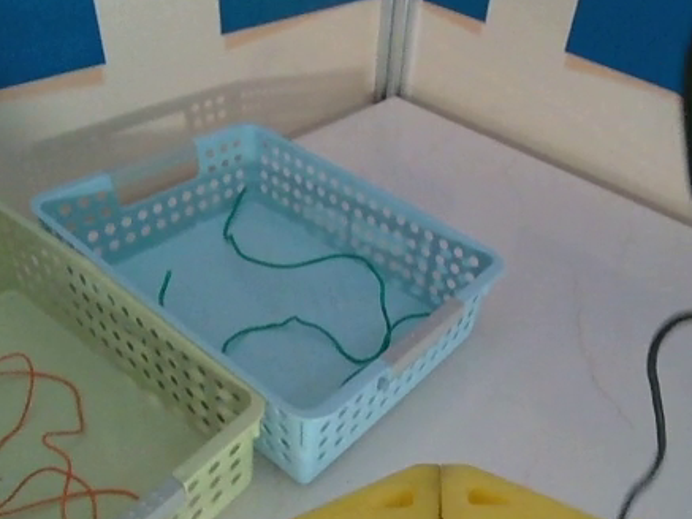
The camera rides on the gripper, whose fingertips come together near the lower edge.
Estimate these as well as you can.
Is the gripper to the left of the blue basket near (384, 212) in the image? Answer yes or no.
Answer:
no
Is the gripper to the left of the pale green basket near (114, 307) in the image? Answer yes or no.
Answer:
no
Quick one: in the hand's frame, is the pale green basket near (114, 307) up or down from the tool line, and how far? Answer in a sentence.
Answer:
The up/down move of the end effector in its own frame that lines it up with the pale green basket near (114, 307) is 13 centimetres down.
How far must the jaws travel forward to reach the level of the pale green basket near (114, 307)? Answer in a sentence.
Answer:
The pale green basket near (114, 307) lies ahead of the gripper tips, along the gripper axis, by 28 centimetres.
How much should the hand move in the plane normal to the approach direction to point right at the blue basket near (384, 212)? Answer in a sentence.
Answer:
In gripper coordinates, pointing the fingers straight at the blue basket near (384, 212) calls for a shift of 4 centimetres left and 11 centimetres down.
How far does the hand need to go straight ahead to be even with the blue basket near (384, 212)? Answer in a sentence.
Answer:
Along the gripper's pointing direction, the blue basket near (384, 212) lies ahead of the fingertips by 42 centimetres.
